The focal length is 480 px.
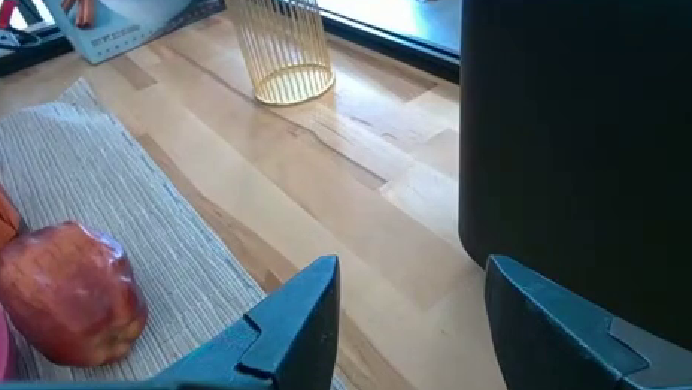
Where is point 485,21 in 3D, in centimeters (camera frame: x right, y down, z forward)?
(5.1, -6.3, 17.4)

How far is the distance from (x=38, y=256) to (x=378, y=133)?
9.40 inches

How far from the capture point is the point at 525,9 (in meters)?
0.157

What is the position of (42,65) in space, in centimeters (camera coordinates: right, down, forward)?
(-38.2, -16.4, 63.8)

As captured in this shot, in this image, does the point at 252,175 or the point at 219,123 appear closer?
the point at 252,175

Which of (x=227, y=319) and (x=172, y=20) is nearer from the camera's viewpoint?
(x=227, y=319)

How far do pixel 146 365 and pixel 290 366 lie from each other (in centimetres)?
22.7

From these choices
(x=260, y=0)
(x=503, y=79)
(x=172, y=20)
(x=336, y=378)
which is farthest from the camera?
(x=172, y=20)

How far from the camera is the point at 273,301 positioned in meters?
0.081

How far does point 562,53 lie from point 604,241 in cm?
6.8

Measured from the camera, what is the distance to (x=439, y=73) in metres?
0.440

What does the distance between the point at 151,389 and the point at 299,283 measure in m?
0.055

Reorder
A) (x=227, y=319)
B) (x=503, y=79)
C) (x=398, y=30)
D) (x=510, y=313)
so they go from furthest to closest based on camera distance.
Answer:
(x=398, y=30)
(x=227, y=319)
(x=503, y=79)
(x=510, y=313)

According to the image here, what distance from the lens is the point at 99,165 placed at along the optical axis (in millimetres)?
416

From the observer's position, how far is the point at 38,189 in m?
0.405

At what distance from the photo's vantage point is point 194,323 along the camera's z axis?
0.898ft

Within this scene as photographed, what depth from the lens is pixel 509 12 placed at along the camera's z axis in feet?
0.539

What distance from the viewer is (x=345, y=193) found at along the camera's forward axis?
1.110ft

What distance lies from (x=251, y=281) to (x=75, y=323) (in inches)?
3.63

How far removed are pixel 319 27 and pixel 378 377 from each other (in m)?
0.306

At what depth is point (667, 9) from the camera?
119mm

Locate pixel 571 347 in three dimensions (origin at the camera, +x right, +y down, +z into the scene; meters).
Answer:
(0.033, 0.022, 0.068)
